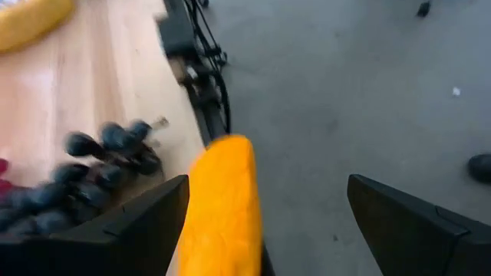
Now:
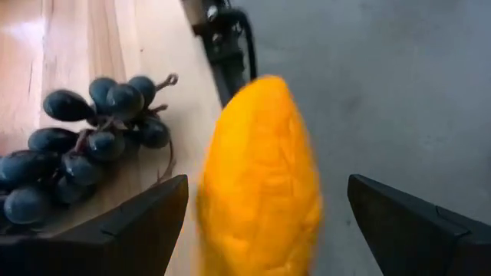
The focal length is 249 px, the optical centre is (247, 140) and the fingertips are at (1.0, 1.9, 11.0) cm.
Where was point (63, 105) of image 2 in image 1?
[81, 146]
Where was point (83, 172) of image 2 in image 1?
[96, 197]
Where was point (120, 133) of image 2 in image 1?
[123, 165]
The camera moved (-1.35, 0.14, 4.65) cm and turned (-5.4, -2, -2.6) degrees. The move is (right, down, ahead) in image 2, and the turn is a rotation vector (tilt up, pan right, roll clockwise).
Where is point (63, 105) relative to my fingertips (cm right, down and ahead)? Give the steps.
Same point in image 1: (81, 146)
Lens distortion: small
Corrected for the turn = (81, 146) rotated by (5.4, 2, 2.6) degrees = (93, 115)
Parallax in x = 93 - 63 = 30 px
Pixels from centre = 93 - 247 = -154 px
Depth = (focal length × move right - pixels from centre × move ahead) / parallax = (249 × (-1.35) - (-154) × 4.65) / 30 = (-336.15 - (-716.1)) / 30 = 379.95 / 30 = 12.7 cm
Right of the camera = (x - centre x) × depth / focal length = (63 - 247) × 12.7 / 249 = -9.4 cm
Down from the camera = (y - centre y) × depth / focal length = (105 - 140) × 12.7 / 249 = -1.8 cm
From the fingertips = (right, down, depth) - fingertips = (-9.4, -1.8, 12.7) - (1.0, 1.9, 11.0) = (-10.4, -3.7, 1.7) cm
Would closing now pinch that exact spot? no
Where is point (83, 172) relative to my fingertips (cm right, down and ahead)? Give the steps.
Same point in image 1: (96, 197)
Lens distortion: small
Corrected for the turn = (96, 197) rotated by (5.4, 2, 2.6) degrees = (108, 165)
Parallax in x = 108 - 83 = 25 px
Pixels from centre = 108 - 247 = -139 px
Depth = (focal length × move right - pixels from centre × move ahead) / parallax = (249 × (-1.35) - (-139) × 4.65) / 25 = (-336.15 - (-646.35)) / 25 = 310.2 / 25 = 12.4 cm
Right of the camera ≈ -8.3 cm
Down from the camera ≈ 1.7 cm
From the fingertips = (right, down, depth) - fingertips = (-8.3, 1.7, 12.4) - (1.0, 1.9, 11.0) = (-9.3, -0.2, 1.4) cm
Would closing now pinch that exact spot? no
